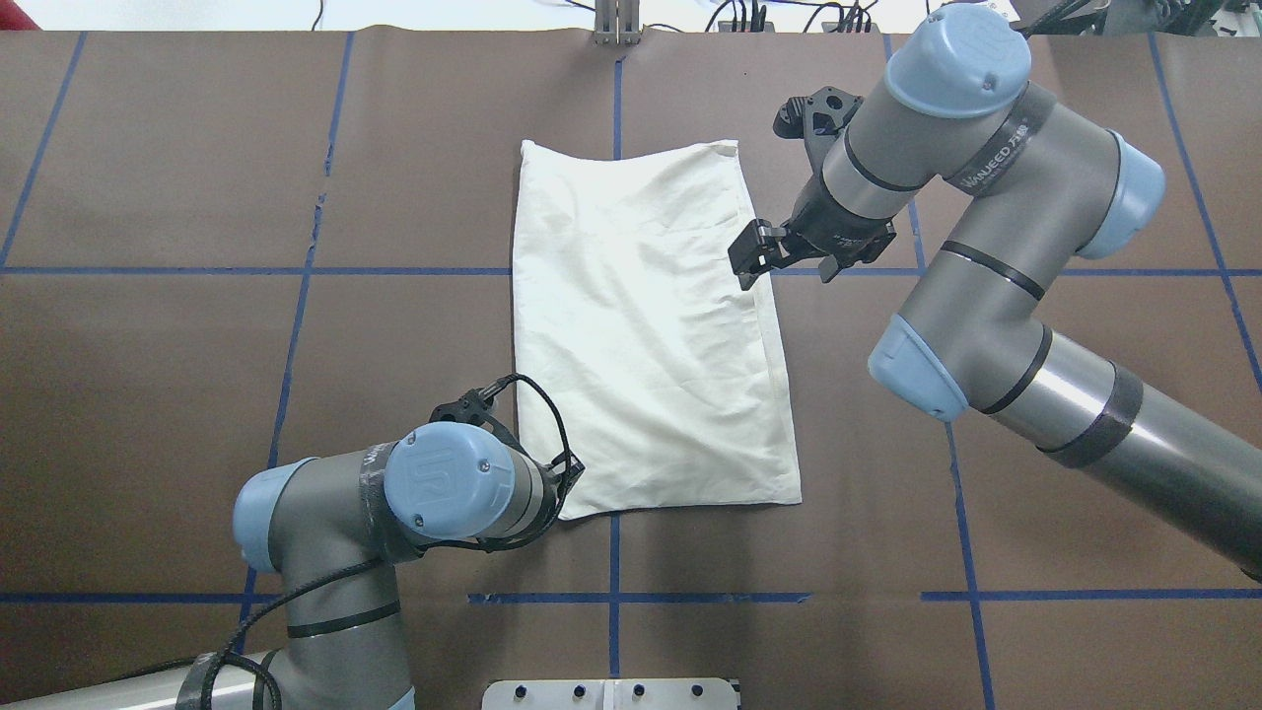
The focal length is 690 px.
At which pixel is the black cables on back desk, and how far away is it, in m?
(742, 12), 1.138 m
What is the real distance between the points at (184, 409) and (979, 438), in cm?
95.0
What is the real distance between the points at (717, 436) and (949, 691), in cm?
36.0
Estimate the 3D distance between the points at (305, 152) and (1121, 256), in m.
1.114
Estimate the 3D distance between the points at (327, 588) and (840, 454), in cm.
57.6
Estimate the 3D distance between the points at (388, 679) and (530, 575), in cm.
30.3
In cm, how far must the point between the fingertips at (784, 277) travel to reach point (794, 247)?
9.2
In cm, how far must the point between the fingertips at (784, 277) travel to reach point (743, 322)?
14.9
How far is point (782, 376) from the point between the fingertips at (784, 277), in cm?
16.0
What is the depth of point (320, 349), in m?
0.856
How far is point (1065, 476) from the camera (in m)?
0.814
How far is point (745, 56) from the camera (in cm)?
102.7
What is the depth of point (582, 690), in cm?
70.9
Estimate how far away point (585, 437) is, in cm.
79.9
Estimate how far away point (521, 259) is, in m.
0.883
